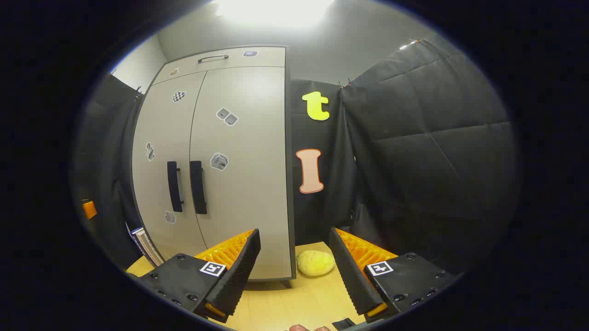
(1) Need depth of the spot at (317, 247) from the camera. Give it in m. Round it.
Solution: approx. 0.79 m
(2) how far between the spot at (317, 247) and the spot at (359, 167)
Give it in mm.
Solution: approx. 630 mm
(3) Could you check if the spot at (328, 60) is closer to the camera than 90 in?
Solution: yes
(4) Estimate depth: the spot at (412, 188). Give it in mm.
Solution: approx. 497 mm
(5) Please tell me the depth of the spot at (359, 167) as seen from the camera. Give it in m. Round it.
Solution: approx. 0.90 m
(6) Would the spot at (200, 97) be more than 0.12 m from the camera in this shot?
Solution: yes
